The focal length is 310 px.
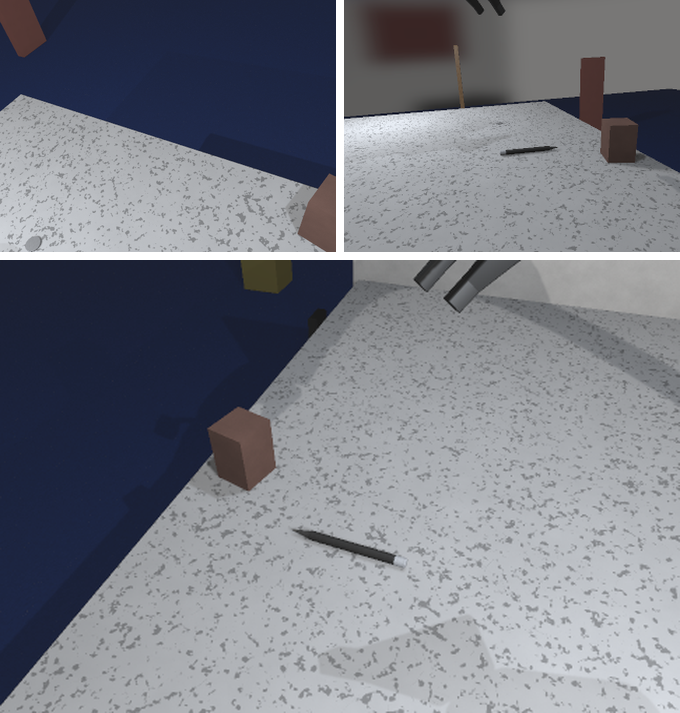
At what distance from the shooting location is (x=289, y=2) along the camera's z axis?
2328 mm

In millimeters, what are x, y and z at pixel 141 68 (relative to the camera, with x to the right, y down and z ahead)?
(-174, -366, 1993)

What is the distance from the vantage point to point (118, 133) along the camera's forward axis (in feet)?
1.861

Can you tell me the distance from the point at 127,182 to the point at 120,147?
0.079 m

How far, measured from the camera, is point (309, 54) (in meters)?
1.854

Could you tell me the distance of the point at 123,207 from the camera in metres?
0.454

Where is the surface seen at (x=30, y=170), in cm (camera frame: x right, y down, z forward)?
(-24.0, 7.8, 52.8)

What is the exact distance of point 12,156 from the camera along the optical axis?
55.8 cm

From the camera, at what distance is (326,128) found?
145.0 centimetres

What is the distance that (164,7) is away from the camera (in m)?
2.572

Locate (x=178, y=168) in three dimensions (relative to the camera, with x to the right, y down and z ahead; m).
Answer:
(0.016, 0.068, 0.492)

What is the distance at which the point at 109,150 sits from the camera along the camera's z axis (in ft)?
1.767

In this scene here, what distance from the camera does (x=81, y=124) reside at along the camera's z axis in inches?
23.47
